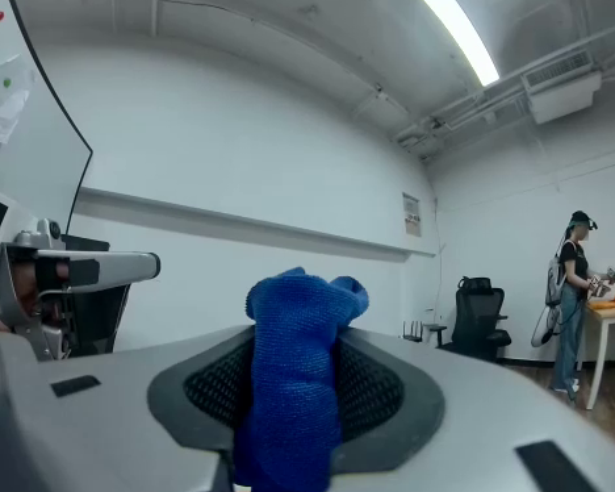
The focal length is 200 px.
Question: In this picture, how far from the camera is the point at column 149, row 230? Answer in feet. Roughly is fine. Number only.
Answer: 4

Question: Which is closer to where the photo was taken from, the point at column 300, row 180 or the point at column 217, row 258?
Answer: point at column 217, row 258

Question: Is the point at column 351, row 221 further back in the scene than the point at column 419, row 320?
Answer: no

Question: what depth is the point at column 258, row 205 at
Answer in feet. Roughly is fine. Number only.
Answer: 4

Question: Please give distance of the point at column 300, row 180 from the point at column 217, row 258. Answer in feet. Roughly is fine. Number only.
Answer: 3

